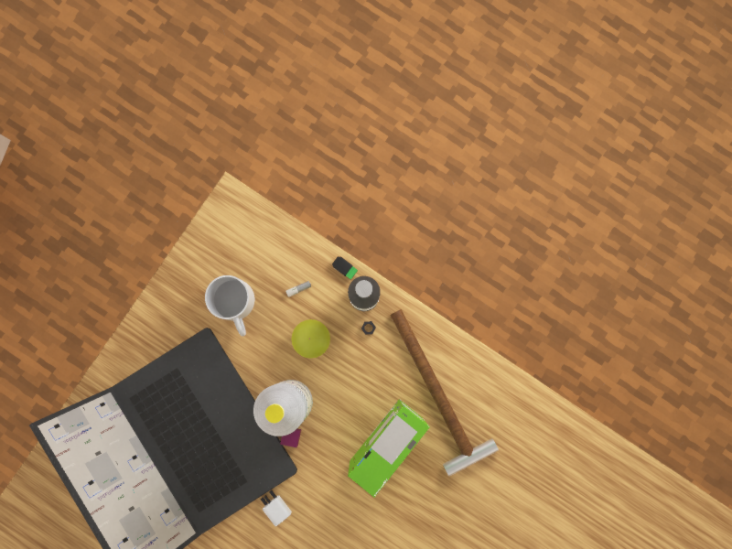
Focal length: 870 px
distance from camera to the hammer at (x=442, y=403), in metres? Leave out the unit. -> 1.71
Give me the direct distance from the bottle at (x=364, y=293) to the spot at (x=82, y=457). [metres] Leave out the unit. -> 0.60
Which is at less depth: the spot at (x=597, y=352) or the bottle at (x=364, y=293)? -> bottle at (x=364, y=293)
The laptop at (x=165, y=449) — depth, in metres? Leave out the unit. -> 1.71
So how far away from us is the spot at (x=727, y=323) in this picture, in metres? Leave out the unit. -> 2.45
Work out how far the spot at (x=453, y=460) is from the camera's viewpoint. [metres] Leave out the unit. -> 1.70
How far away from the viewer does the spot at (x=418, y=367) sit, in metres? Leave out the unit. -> 1.72
